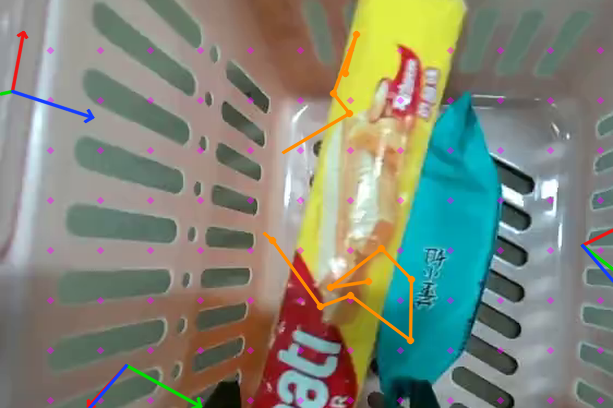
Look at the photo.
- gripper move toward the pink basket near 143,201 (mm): 51 to the left, 71 up, 26 back
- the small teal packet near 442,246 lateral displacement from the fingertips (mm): 44 to the right
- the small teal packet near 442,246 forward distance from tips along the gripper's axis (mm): 17
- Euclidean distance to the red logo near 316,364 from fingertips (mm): 46
